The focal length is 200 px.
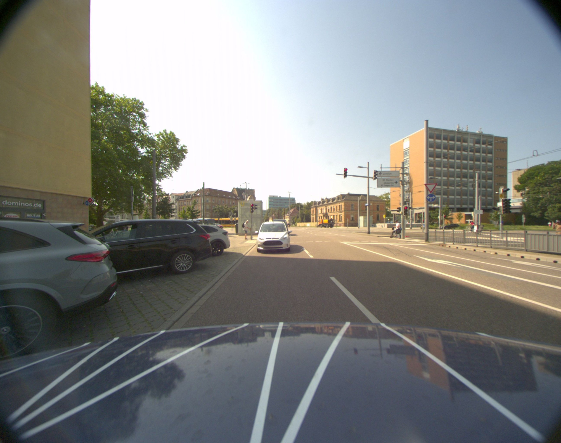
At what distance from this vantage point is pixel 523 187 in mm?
65797

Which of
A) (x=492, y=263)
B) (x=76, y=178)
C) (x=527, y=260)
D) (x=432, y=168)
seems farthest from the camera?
(x=432, y=168)

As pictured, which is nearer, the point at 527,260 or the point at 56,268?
the point at 56,268

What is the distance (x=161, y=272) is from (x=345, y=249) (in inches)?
346

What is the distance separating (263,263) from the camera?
7.96m

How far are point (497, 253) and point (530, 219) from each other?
91.5m

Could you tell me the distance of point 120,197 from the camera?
855 inches

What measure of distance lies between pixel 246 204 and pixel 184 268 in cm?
1815

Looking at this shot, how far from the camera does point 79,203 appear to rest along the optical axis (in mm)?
13383

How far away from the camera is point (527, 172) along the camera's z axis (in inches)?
2416

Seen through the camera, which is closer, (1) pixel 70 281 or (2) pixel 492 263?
(1) pixel 70 281

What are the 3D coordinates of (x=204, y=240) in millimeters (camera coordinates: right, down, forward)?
(-2531, 557, 6503)

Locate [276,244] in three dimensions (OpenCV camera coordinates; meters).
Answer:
(-0.26, 1.02, 9.52)

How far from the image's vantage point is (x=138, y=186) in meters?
24.7

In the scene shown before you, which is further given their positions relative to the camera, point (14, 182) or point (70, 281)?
point (14, 182)

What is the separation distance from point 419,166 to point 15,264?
98326 mm

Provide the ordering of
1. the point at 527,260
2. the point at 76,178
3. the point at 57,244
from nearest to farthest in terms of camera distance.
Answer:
the point at 57,244 → the point at 527,260 → the point at 76,178

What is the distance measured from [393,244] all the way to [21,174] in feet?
72.9

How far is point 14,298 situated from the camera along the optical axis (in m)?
2.15

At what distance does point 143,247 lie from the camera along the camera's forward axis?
208 inches

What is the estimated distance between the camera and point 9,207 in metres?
9.88

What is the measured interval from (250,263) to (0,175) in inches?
510

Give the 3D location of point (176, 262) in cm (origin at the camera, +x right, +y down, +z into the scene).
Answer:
(-308, 115, 576)
